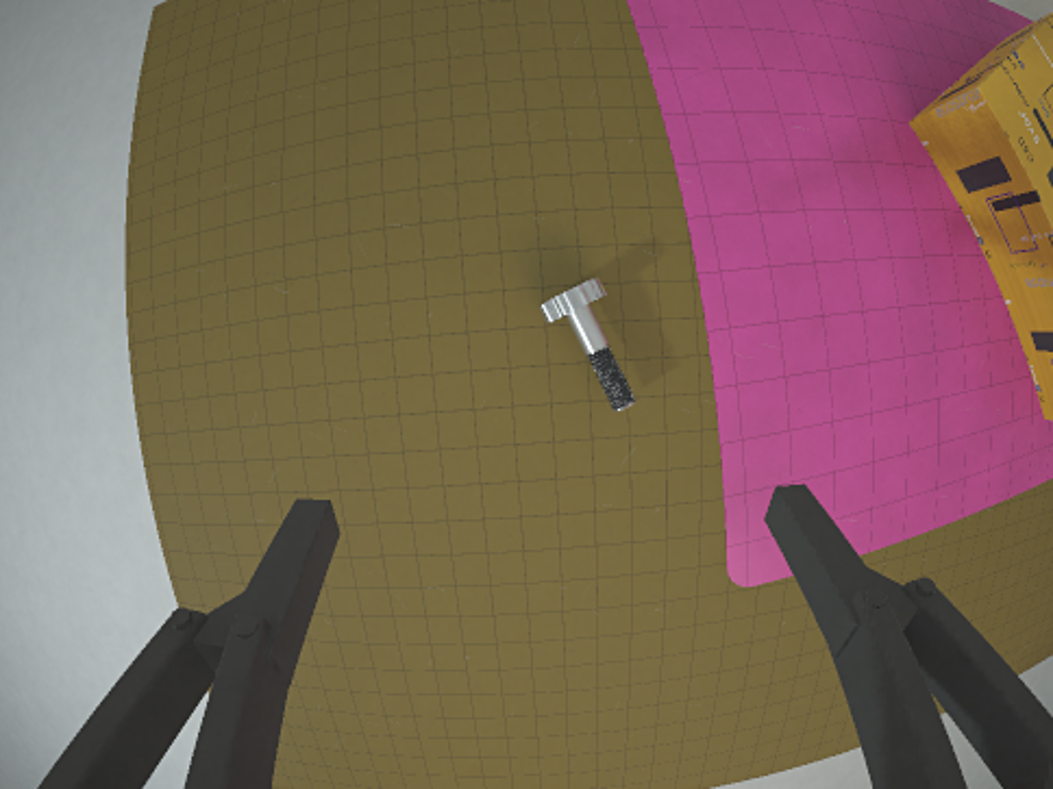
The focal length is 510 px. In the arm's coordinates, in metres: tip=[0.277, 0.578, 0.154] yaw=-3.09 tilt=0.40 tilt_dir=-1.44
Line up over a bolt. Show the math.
Bolt: at (592, 337)
Where the gripper would land: (544, 429)
Gap right in the picture ≈ 0.020 m
Gap up in the picture ≈ 0.042 m
Picture right, in the arm's axes = (cos(yaw), sin(yaw)) = (cos(-3.09), sin(-3.09)) = (-0.999, -0.052)
Picture up, in the arm's axes = (-sin(yaw), cos(yaw)) = (0.052, -0.999)
Move = gap right * picture right + gap up * picture up = 0.020 * (-0.999, -0.052) + 0.042 * (0.052, -0.999) = (-0.018, -0.043) m
New position = tip + move = (0.277, 0.578) + (-0.018, -0.043) = (0.259, 0.535) m
Distance to move = sqrt((-0.018)^2 + (-0.043)^2) = 0.047 m
Lined up before the move (within 0.02 m)? 0.047 >= 0.02, so no
